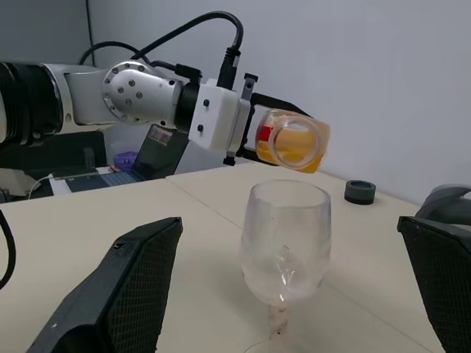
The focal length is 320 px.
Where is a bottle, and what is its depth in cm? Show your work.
Location: (292, 139)
Edge pixels: (257, 130), (324, 150)
Apparent span = sqrt((324 - 257)^2 + (150 - 130)^2) = 70 px
Physical span ≈ 5.7 cm
Depth = focal length * physical span / apparent span = 320 * 5.7 / 70 = 26.1 cm
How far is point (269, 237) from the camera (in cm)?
20.7
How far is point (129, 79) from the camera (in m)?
0.271
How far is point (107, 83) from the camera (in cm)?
27.8
